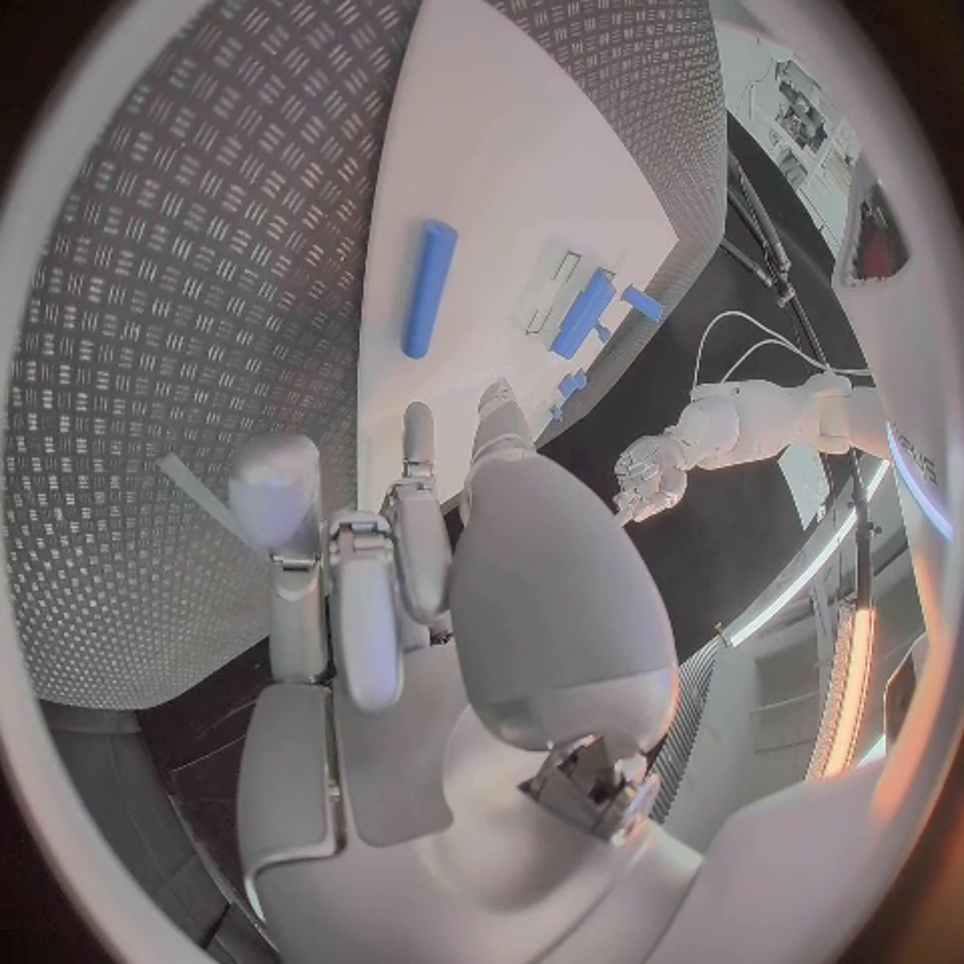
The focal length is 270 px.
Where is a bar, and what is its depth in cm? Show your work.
Pixel: (428, 288)
Endpoints: (415, 358), (441, 224)
Span in pixels = sqrt((441 - 415)**2 + (358 - 224)**2) = 136 px
Real span ~ 5.0 cm
Depth = focal length * real span / span in pixels = 270 * 5.0 / 136 = 9.9 cm
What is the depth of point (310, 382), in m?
0.113
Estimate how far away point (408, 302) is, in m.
0.106
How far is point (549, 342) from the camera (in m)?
0.200
